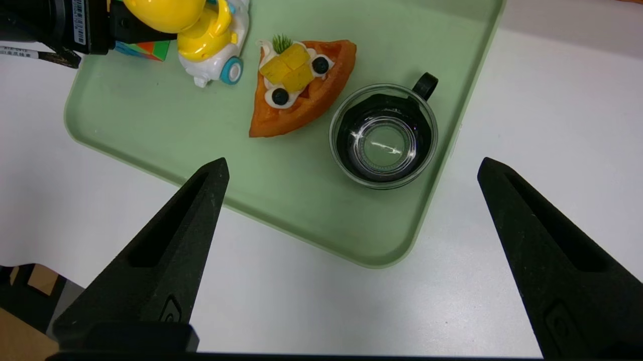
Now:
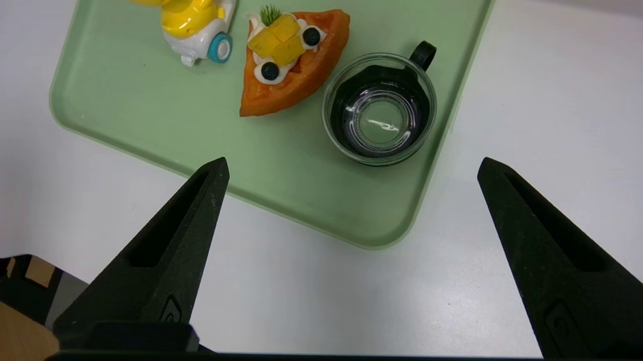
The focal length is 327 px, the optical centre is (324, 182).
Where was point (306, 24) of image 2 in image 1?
[316, 53]
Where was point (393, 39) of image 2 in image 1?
[397, 68]
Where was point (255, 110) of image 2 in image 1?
[264, 132]
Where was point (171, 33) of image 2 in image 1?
[186, 57]
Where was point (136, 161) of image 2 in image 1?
[146, 175]
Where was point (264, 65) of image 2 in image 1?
[275, 91]
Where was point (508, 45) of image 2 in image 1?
[506, 77]
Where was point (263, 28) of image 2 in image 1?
[274, 56]
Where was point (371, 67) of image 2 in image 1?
[376, 96]
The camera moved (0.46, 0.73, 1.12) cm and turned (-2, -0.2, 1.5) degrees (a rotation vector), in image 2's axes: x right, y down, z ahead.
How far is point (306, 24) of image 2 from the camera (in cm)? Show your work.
Match in image 1: (316, 53)
Lens distortion: small
Corrected for the turn = (316, 53) rotated by (2, 0.2, -1.5) degrees = (313, 40)
Parallax in y = 40 - 24 = 16 px
Pixels from centre = 40 - 182 = -142 px
Depth = (focal length * move down - pixels from centre * move ahead) / parallax = (327 * 0.73 - (-142) * 1.12) / 16 = (238.71 - (-159.04)) / 16 = 397.75 / 16 = 24.9 cm
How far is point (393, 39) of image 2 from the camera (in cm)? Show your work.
Match in image 1: (397, 68)
Lens distortion: small
Corrected for the turn = (397, 68) rotated by (2, 0.2, -1.5) degrees = (396, 53)
Parallax in y = 53 - 39 = 14 px
Pixels from centre = 53 - 182 = -129 px
Depth = (focal length * move down - pixels from centre * move ahead) / parallax = (327 * 0.73 - (-129) * 1.12) / 14 = (238.71 - (-144.48)) / 14 = 383.19 / 14 = 27.4 cm
